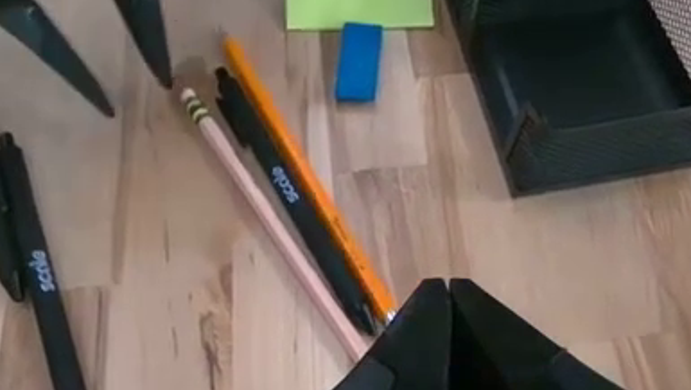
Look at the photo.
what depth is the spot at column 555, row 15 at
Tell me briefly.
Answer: The camera sees the spot at column 555, row 15 at a depth of 29.0 centimetres.
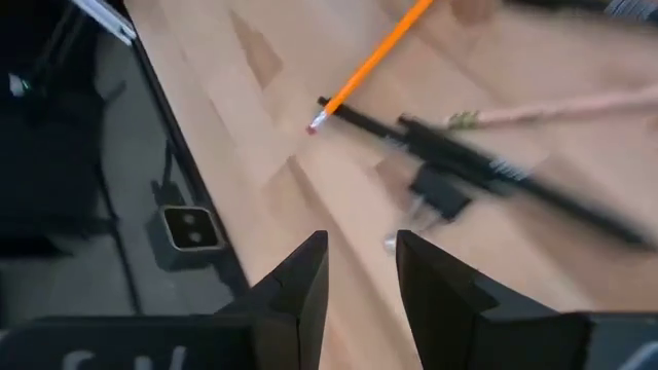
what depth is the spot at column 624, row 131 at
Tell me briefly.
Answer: The camera sees the spot at column 624, row 131 at a depth of 16.1 centimetres.
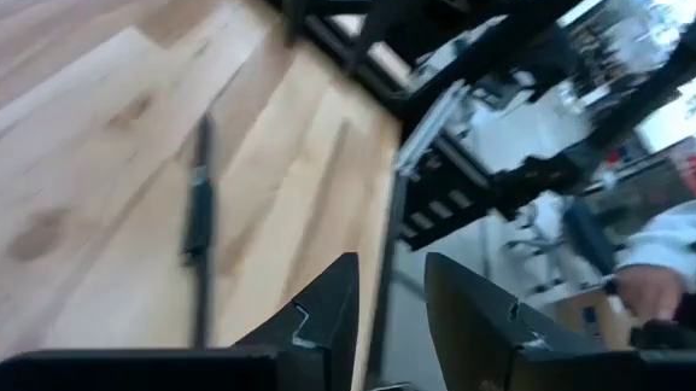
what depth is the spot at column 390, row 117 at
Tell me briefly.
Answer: The camera sees the spot at column 390, row 117 at a depth of 59.5 centimetres.
